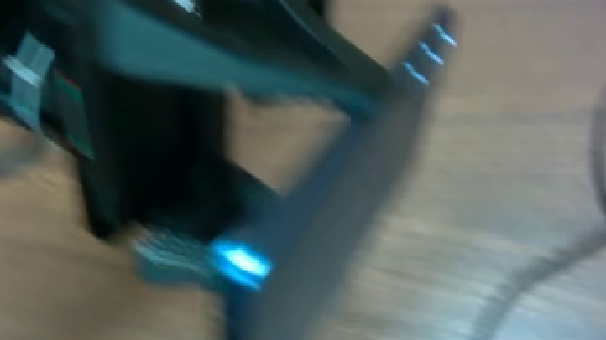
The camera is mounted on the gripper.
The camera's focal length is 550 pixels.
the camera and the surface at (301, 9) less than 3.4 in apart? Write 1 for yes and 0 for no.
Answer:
0
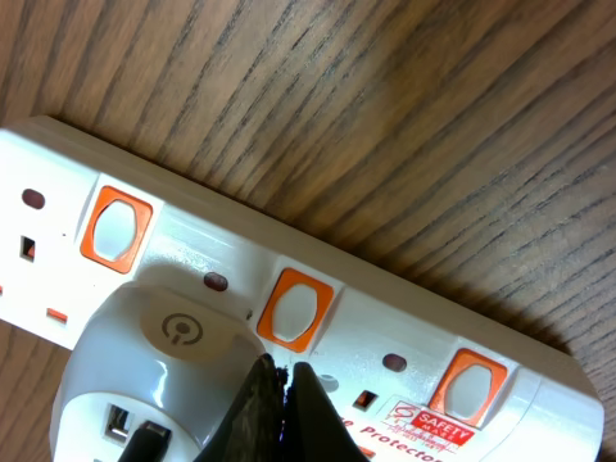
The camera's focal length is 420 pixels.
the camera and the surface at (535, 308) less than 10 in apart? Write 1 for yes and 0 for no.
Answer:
1
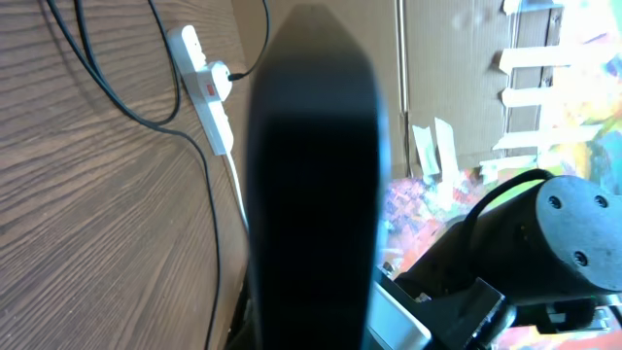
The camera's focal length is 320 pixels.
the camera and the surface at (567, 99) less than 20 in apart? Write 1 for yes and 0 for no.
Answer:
0
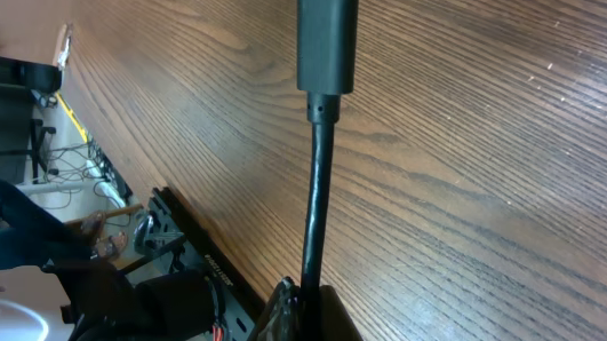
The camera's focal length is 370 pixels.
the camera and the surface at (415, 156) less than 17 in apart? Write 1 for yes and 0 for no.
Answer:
1
